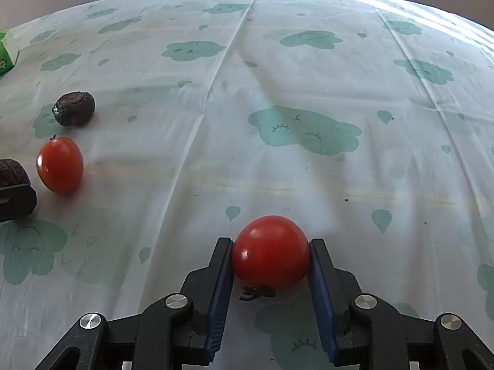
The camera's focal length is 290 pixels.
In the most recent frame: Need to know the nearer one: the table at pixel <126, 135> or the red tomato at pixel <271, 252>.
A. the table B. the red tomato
B

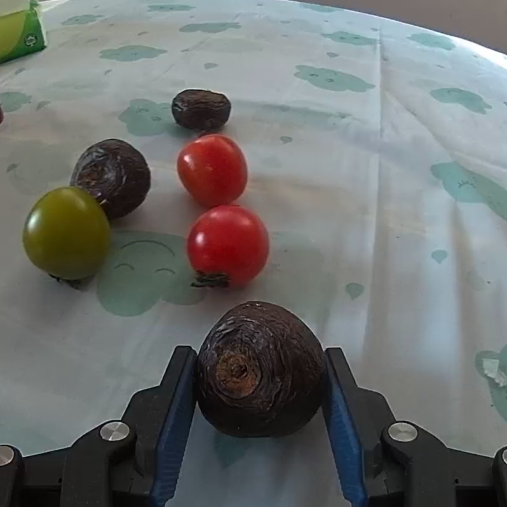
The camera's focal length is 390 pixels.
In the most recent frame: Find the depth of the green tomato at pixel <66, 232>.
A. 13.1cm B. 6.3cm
A

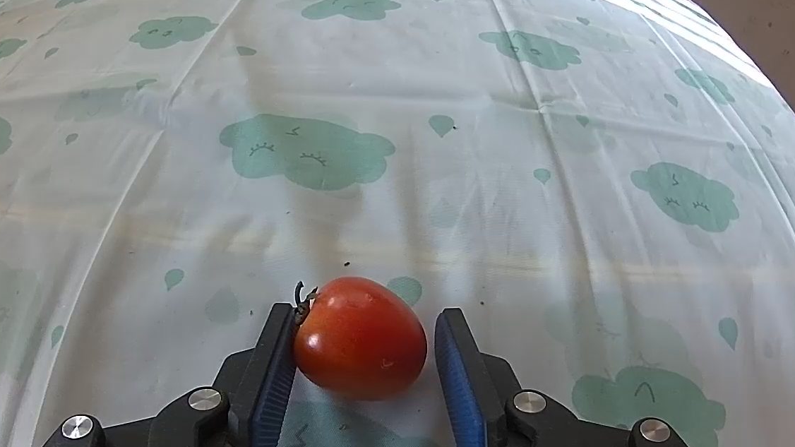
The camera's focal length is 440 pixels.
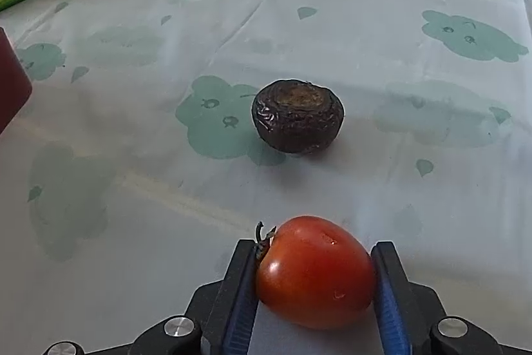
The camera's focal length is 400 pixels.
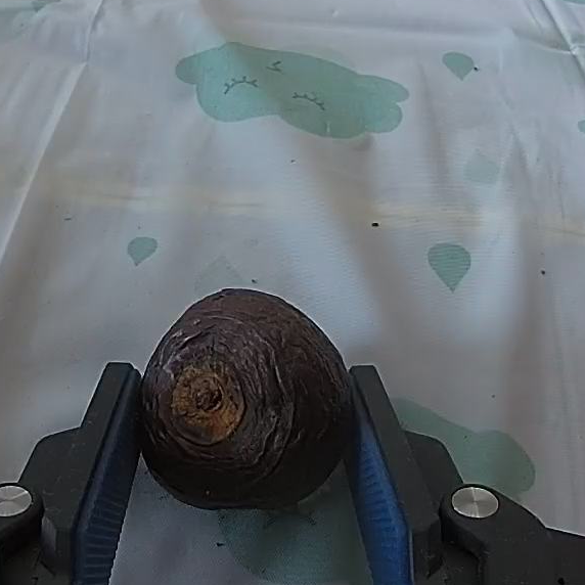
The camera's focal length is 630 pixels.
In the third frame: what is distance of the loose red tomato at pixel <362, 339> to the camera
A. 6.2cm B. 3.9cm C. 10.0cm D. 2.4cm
C

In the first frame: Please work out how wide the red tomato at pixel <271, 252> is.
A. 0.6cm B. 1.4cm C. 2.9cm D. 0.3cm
C

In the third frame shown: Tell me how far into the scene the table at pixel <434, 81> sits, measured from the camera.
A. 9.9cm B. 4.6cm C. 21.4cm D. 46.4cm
C

